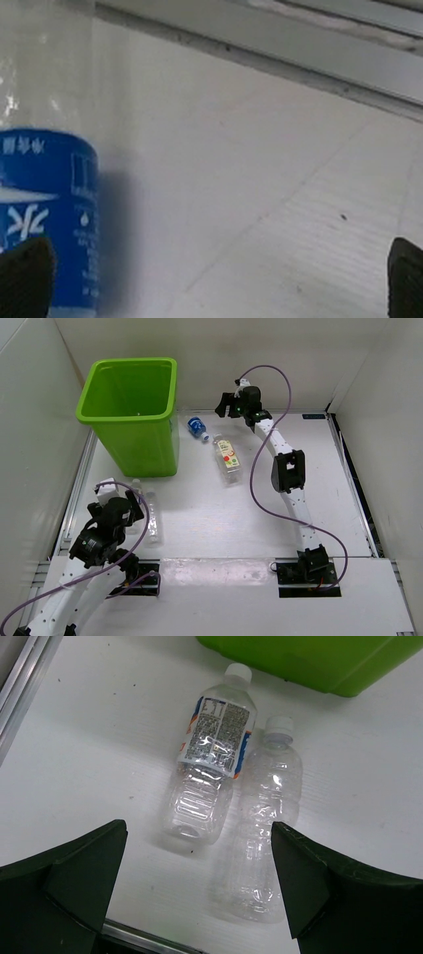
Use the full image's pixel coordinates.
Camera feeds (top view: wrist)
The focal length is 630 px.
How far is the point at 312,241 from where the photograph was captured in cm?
24.7

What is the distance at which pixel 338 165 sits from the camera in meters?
0.252

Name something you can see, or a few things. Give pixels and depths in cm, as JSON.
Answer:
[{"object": "metal rail", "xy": [375, 44], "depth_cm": 27.2}, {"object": "blue-labelled bottle", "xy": [21, 157], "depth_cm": 23.1}]

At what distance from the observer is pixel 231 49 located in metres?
0.294

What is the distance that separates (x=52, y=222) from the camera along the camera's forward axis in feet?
0.739

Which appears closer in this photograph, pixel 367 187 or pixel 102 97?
pixel 367 187

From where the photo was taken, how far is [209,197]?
0.888 feet

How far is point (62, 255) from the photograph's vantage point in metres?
0.222

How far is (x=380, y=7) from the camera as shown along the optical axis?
0.282 metres

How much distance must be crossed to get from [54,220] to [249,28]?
13.1 centimetres

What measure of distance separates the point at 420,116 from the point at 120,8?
0.164m

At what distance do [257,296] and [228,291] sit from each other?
1.3 centimetres

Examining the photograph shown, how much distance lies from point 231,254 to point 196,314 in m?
0.028

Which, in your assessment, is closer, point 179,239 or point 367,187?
point 367,187

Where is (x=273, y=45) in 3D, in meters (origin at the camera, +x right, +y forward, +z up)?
(0.028, 0.287, 0.051)

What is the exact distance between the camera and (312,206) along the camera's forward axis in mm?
251

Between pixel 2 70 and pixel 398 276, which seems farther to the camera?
pixel 2 70

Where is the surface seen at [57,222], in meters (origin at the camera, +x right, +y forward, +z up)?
(-0.054, 0.226, -0.022)
